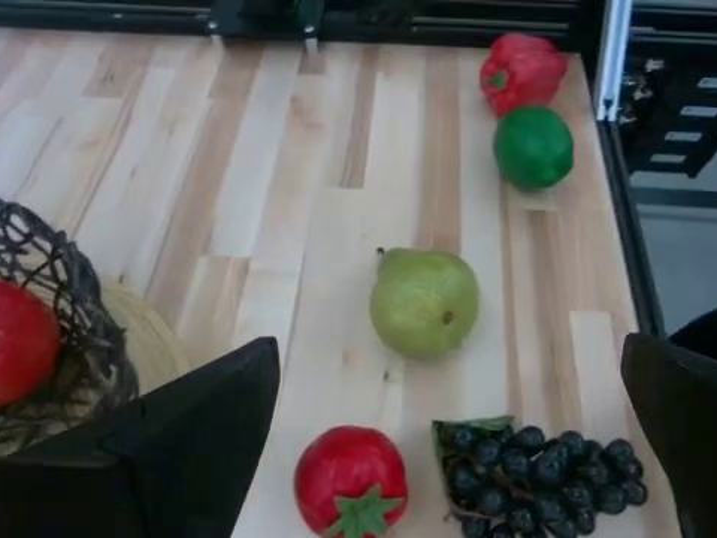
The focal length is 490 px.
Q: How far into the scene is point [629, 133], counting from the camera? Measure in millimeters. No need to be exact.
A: 623mm
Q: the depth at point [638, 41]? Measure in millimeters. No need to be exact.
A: 518mm
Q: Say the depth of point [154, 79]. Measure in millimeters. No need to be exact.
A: 546mm
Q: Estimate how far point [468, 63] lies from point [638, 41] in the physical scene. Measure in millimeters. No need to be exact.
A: 196mm
